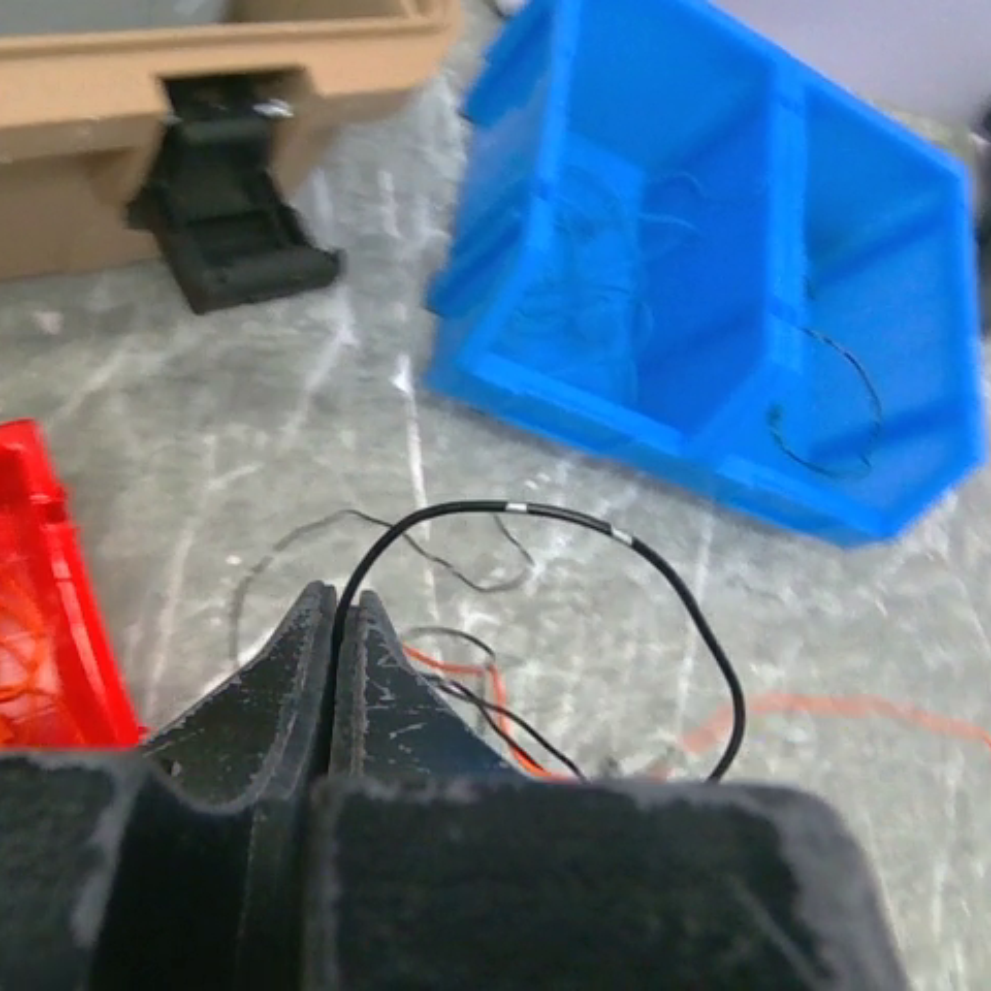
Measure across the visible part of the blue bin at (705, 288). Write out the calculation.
True span ~ 24.8 cm
Edge pixels: (651, 471), (806, 68)
Span in the image = sqrt((806 - 651)**2 + (471 - 68)**2) = 432 px
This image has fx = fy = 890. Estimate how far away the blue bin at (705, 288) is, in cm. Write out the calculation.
Distance from the camera = focal length * true span / span in the image = 890 * 24.8 / 432 = 51.1 cm
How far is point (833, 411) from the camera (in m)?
0.58
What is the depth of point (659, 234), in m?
0.55
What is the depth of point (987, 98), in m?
0.76
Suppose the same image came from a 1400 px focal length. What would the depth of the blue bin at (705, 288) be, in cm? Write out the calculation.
Distance from the camera = focal length * true span / span in the image = 1400 * 24.8 / 432 = 80.4 cm
